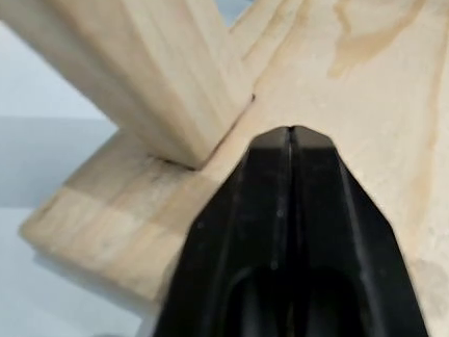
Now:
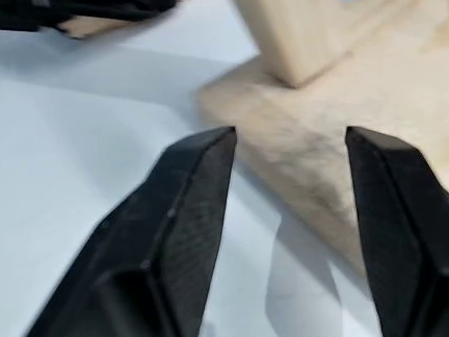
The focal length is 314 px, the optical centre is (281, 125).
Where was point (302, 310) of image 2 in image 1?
out of view
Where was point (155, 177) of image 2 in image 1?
on the gripper
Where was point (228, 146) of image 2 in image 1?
on the gripper
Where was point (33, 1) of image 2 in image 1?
out of view
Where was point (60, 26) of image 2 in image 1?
out of view
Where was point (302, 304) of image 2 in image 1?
out of view
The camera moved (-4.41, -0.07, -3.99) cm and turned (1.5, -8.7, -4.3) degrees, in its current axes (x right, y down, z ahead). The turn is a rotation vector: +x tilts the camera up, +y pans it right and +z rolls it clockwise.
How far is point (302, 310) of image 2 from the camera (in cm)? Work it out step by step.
Match in image 1: out of view, so can't triangulate
Depth: about 10.1 cm
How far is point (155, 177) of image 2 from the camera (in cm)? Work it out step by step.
Match in image 1: it moves with the camera, so can't triangulate
Depth: about 6.6 cm
